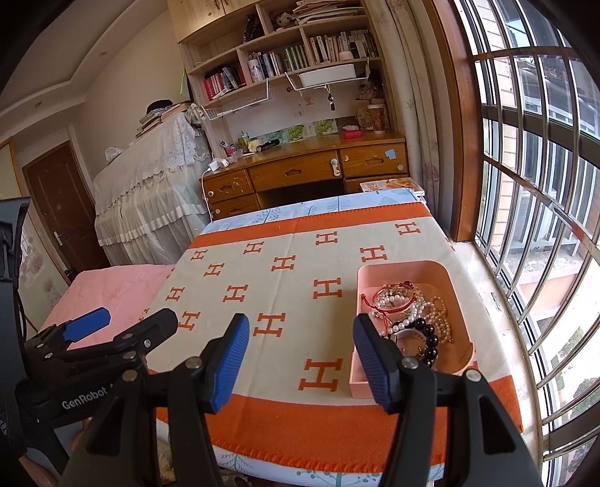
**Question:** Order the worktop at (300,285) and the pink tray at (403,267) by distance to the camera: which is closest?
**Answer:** pink tray

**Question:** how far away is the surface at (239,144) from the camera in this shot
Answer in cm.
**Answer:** 152.3

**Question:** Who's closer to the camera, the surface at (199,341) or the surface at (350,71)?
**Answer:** surface at (199,341)

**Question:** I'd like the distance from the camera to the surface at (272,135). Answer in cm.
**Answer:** 150.7

